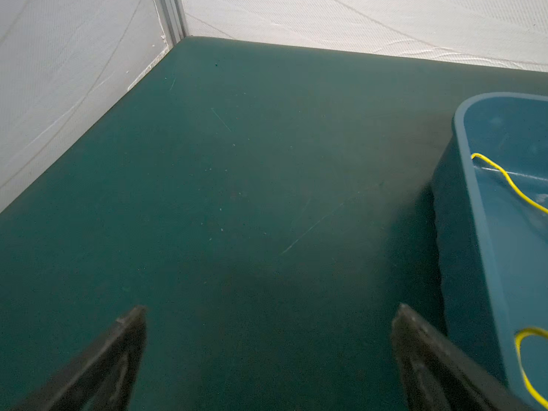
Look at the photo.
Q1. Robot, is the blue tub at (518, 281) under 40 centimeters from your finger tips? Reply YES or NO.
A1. YES

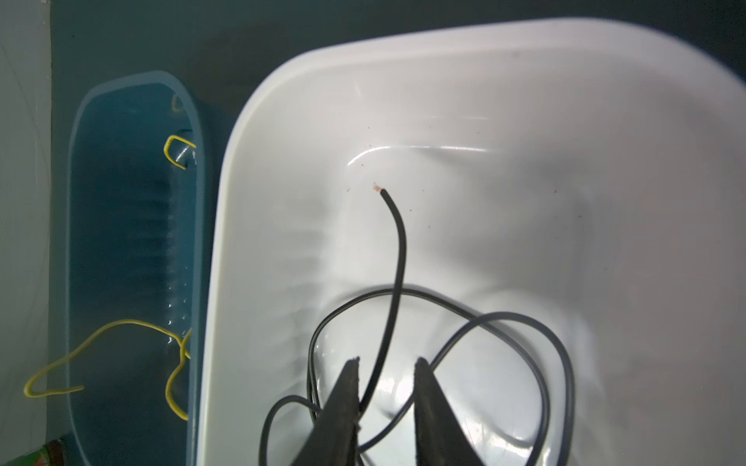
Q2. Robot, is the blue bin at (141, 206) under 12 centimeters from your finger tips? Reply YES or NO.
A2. NO

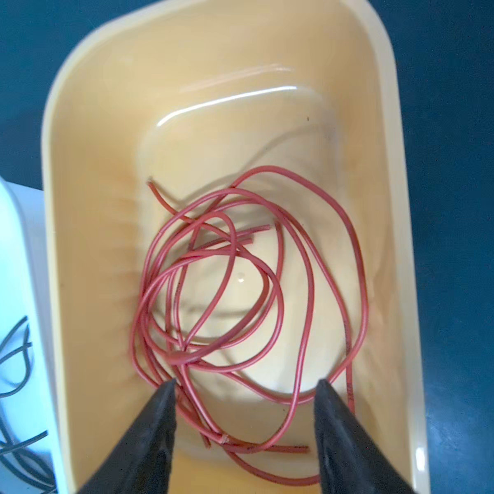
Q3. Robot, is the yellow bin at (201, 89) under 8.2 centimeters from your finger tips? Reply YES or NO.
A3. NO

